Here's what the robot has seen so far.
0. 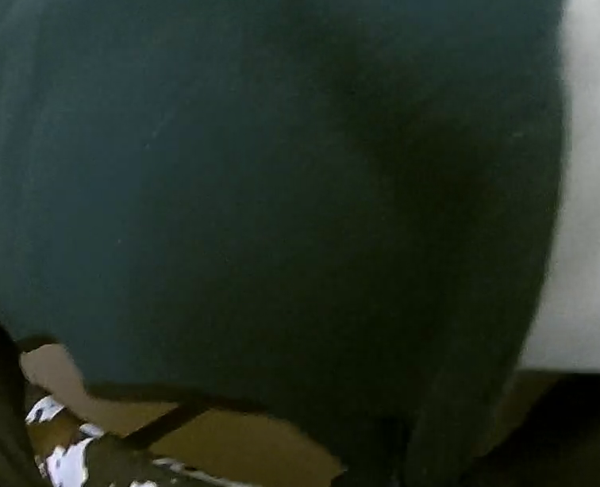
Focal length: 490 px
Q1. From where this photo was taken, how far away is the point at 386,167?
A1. 9.6 cm

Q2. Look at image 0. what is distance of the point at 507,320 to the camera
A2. 8.4 cm

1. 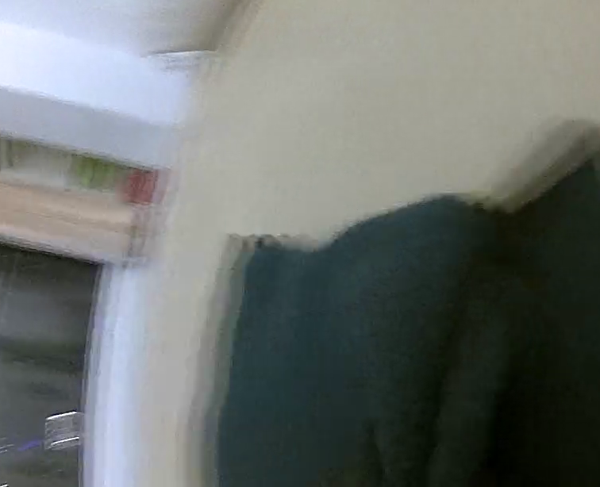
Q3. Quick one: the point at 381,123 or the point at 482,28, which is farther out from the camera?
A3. The point at 381,123

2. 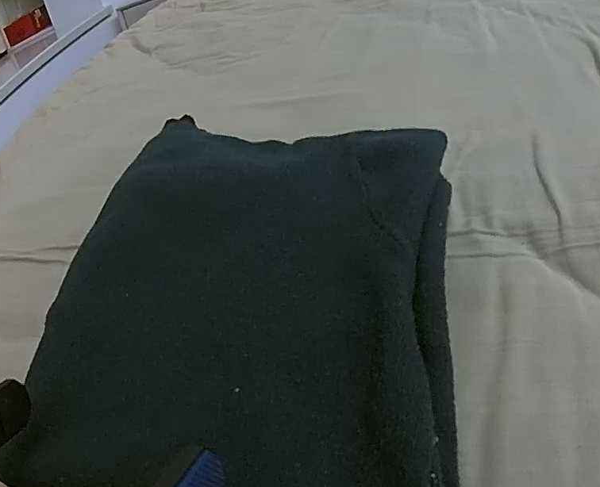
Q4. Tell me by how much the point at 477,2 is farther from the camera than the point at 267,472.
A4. 44.0 cm

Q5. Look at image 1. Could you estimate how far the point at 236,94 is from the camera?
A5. 70.1 cm

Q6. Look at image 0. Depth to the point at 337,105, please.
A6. 10.0 cm

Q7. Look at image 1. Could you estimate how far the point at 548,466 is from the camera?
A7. 8.3 cm

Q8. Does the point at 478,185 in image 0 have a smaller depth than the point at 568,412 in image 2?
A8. Yep

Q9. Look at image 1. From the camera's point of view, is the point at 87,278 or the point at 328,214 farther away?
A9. The point at 87,278

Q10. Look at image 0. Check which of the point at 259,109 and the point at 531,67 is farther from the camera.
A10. The point at 259,109

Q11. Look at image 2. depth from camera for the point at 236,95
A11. 50.8 cm

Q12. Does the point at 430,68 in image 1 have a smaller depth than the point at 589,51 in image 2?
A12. Yep

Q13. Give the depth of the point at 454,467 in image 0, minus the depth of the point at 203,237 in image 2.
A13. -18.9 cm

